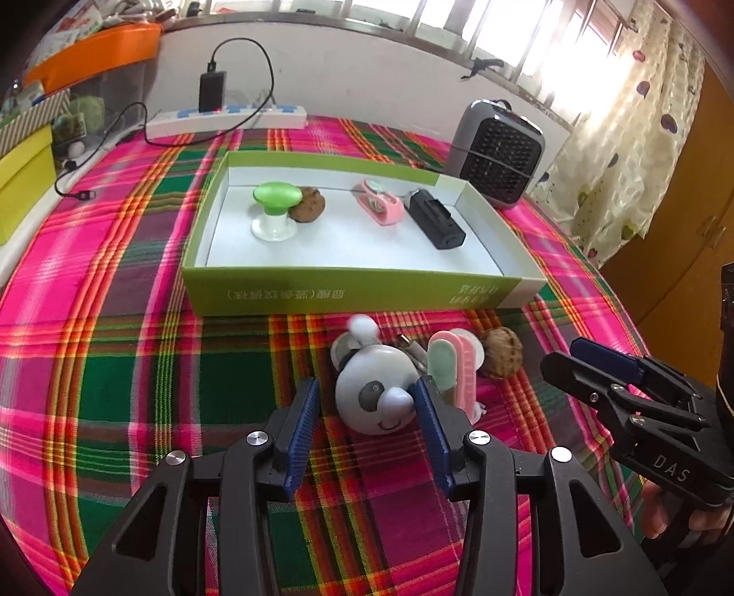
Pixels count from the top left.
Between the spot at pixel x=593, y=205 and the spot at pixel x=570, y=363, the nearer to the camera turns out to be the spot at pixel x=570, y=363.
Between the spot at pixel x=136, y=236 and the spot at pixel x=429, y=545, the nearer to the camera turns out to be the spot at pixel x=429, y=545.
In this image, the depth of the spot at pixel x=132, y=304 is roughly 12.3 cm.
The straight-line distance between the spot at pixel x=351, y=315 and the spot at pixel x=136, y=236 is 17.3 cm.
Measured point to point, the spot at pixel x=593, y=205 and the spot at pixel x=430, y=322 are 82.9 cm apart.
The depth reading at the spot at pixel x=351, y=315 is 16.0 cm.
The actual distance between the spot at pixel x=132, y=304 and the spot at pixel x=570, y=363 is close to 24.4 cm.
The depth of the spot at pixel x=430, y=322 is 17.3 cm.
